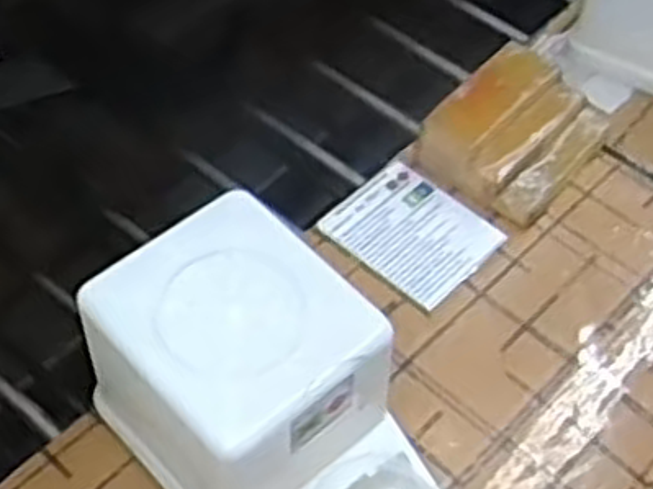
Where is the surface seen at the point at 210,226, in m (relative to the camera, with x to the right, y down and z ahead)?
(-0.053, -0.008, 0.482)

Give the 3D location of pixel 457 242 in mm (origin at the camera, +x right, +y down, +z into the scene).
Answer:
(75, -1, 610)

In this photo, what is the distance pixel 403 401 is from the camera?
0.547 meters

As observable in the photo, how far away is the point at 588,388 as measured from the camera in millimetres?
554

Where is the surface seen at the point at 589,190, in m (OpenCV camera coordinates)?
(0.160, -0.033, 0.646)

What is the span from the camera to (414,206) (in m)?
0.631

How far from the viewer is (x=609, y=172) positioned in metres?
0.659

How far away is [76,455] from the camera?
1.710 feet

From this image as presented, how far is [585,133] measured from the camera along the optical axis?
65.1 centimetres

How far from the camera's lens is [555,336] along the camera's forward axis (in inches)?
22.69

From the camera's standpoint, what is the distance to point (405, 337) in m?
0.567

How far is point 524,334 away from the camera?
57.5cm

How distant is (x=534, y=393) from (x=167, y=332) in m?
0.210
